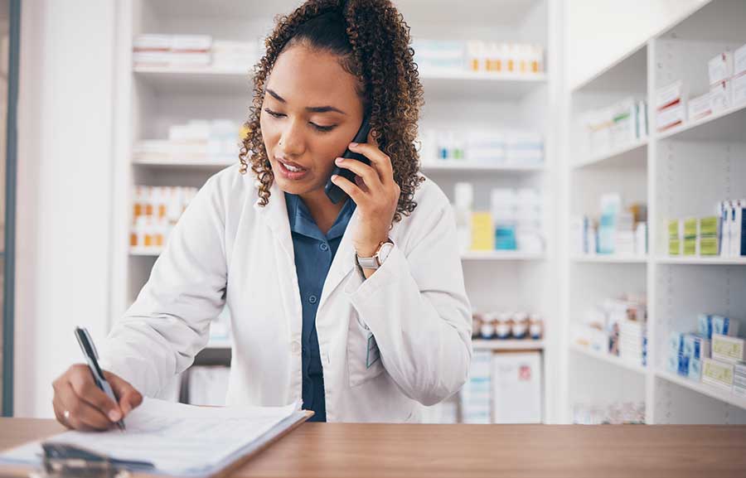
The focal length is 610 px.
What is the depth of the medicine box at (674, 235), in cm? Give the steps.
Opposite edges: (674, 219), (674, 255)
Actual size ≈ 13.4 cm
Size in the image = 255 - 219 = 36 px
Depth = focal length × actual size / size in the image = 610 × 13.4 / 36 = 227.1 cm
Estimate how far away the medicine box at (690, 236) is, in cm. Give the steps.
Opposite edges: (690, 218), (690, 255)
Actual size ≈ 13.3 cm
Size in the image = 255 - 218 = 37 px
Depth = focal length × actual size / size in the image = 610 × 13.3 / 37 = 219.3 cm
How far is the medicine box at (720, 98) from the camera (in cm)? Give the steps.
Opposite edges: (720, 81), (720, 112)
Actual size ≈ 10.1 cm
Size in the image = 112 - 81 = 31 px
Depth = focal length × actual size / size in the image = 610 × 10.1 / 31 = 198.7 cm
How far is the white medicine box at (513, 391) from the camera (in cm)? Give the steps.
Opposite edges: (517, 352), (517, 423)
Actual size ≈ 37.0 cm
Size in the image = 423 - 352 = 71 px
Depth = focal length × actual size / size in the image = 610 × 37.0 / 71 = 317.9 cm
